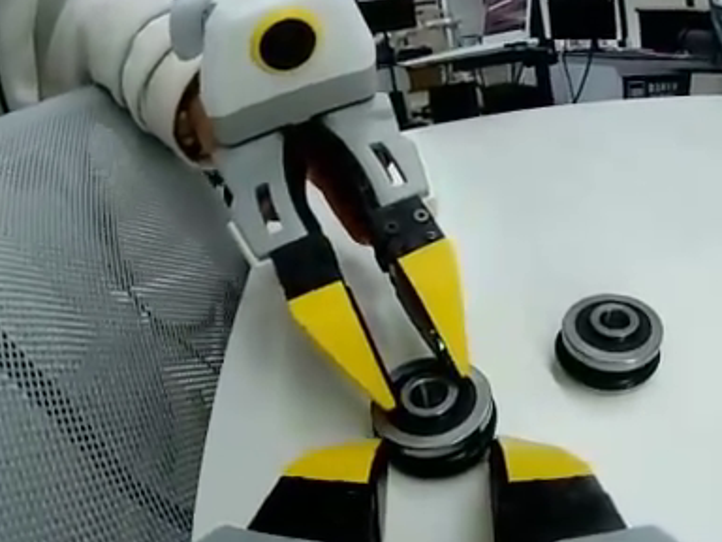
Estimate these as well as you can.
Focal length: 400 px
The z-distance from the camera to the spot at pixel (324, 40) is 13.7 centimetres.
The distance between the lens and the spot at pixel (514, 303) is 18.6 centimetres.
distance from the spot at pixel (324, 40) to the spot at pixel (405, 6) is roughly 381.2 centimetres
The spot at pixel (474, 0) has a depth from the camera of 438.5 centimetres.
